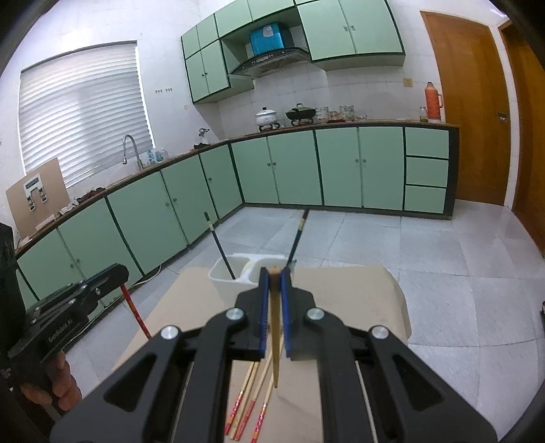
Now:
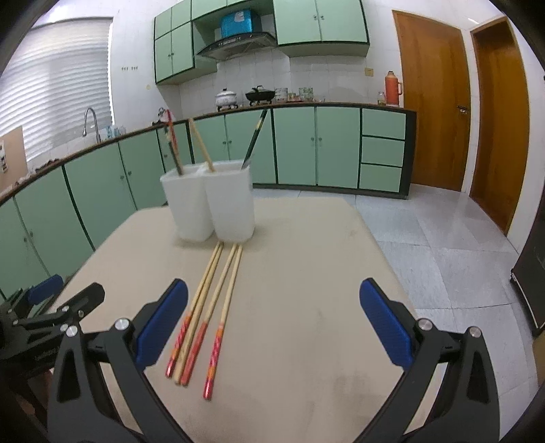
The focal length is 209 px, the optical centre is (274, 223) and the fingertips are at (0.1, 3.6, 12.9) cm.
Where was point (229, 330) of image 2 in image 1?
[270, 408]
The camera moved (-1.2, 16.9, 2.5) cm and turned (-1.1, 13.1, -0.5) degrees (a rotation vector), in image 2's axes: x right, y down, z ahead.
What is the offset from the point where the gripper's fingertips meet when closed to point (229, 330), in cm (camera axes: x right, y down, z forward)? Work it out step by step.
Same point in image 1: (270, 408)
Lens distortion: too large to triangulate
Depth by eye ≈ 20.5 cm
Right of the camera ≈ -4.9 cm
Down from the camera ≈ 11.9 cm
Offset = (right, down, depth) - fingertips = (-4.9, 11.9, 20.5) - (0.1, 3.6, 12.9) = (-5.0, 8.3, 7.6) cm
Would the fingertips close on that exact spot? no
